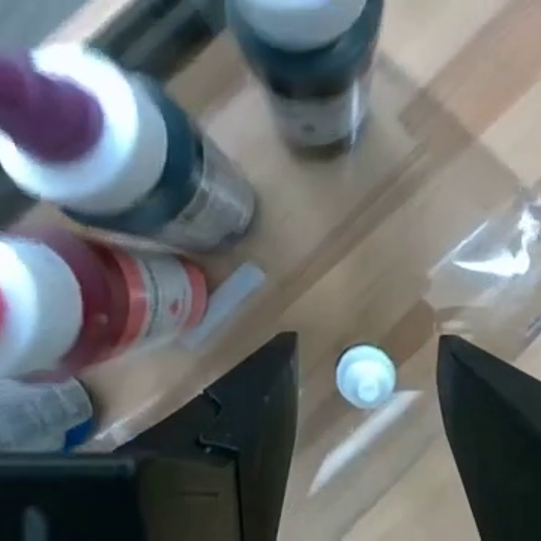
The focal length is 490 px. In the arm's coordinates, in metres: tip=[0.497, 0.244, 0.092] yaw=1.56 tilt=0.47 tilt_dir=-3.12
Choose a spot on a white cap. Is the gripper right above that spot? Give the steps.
White cap: pixel (364, 368)
Where the gripper would land: (369, 353)
Error right in the picture: about -0.002 m
Error up in the picture: about -0.004 m
Picture right, in the arm's axes = (cos(yaw), sin(yaw)) = (cos(1.56), sin(1.56)) = (0.011, 1.000)
Picture up, in the arm's axes = (-sin(yaw), cos(yaw)) = (-1.000, 0.011)
Move = error right * picture right + error up * picture up = -0.002 * (0.011, 1.000) + (-0.004) * (-1.000, 0.011) = (0.004, -0.002) m
New position = tip + move = (0.497, 0.244) + (0.004, -0.002) = (0.501, 0.242) m
Distance to move = sqrt(0.004^2 + (-0.002)^2) = 0.004 m
Lined up (within 0.02 m)? 0.004 < 0.02, so yes
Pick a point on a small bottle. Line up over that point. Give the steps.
Small bottle: pixel (104, 151)
Where the gripper would land: (369, 353)
Error right in the picture: about -0.049 m
Error up in the picture: about 0.038 m
Picture right, in the arm's axes = (cos(yaw), sin(yaw)) = (cos(1.56), sin(1.56)) = (0.011, 1.000)
Picture up, in the arm's axes = (-sin(yaw), cos(yaw)) = (-1.000, 0.011)
Move = error right * picture right + error up * picture up = -0.049 * (0.011, 1.000) + 0.038 * (-1.000, 0.011) = (-0.039, -0.049) m
New position = tip + move = (0.497, 0.244) + (-0.039, -0.049) = (0.458, 0.195) m
Distance to move = sqrt((-0.039)^2 + (-0.049)^2) = 0.063 m
Lined up before moving (within 0.02 m)? 0.063 >= 0.02, so no
